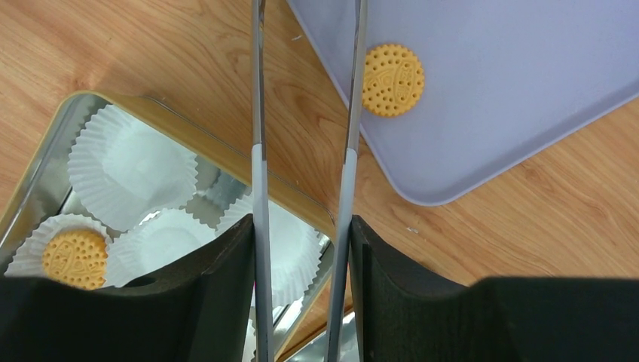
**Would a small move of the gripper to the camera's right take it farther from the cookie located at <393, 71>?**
No.

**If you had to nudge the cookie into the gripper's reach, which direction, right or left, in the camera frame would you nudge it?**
Left.

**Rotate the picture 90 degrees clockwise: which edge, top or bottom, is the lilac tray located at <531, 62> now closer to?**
Bottom.

